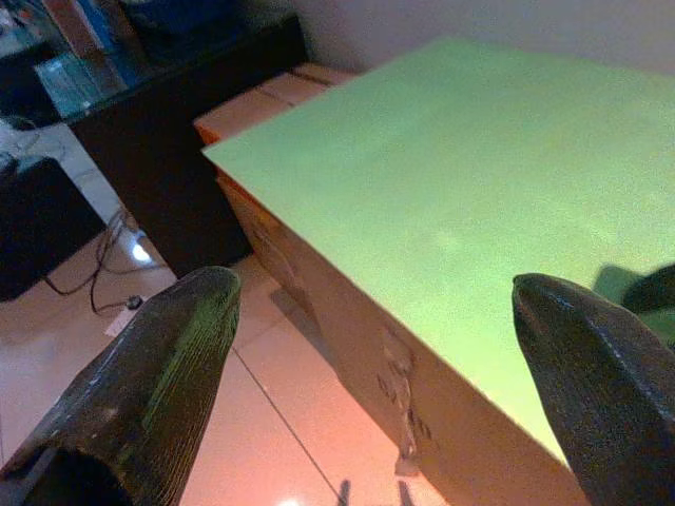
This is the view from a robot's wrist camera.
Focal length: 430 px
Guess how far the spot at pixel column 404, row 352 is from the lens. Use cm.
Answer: Approximately 36.2 centimetres.
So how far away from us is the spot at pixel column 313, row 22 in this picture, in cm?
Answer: Roughly 89.6 centimetres.
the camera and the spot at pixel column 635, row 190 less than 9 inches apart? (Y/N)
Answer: N.
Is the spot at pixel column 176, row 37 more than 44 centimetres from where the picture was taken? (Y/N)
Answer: Y.
